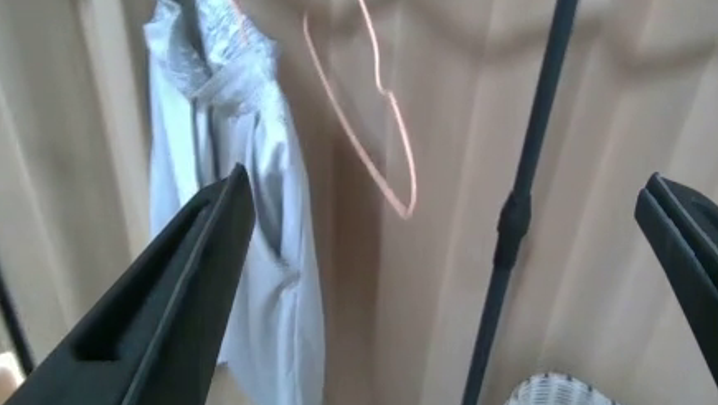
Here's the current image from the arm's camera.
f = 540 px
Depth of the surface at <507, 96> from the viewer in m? Roughly 0.684 m.
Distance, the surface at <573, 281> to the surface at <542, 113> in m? Roughly 0.404 m.
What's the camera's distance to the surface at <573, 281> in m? Roughly 0.773 m.
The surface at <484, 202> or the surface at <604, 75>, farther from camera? The surface at <484, 202>.
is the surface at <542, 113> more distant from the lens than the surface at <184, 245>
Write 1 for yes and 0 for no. 1
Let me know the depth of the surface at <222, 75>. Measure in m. Roughly 0.412 m.
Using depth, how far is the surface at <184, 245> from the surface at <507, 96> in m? Roughly 0.609 m.
